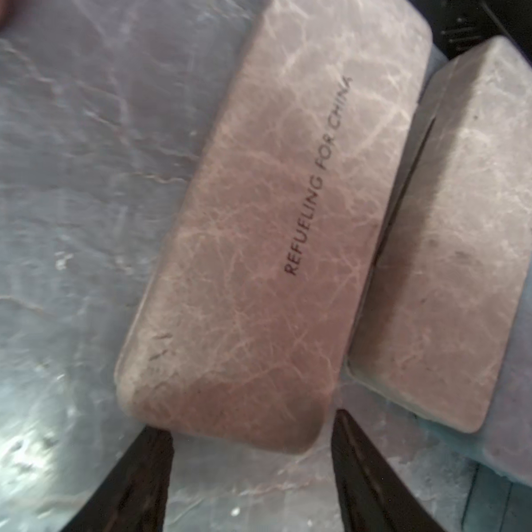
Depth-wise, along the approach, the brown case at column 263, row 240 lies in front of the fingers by 0.8in.
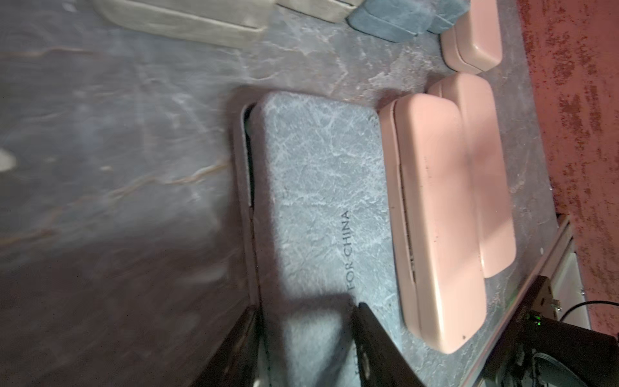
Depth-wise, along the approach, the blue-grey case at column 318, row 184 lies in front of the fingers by 0.8in.
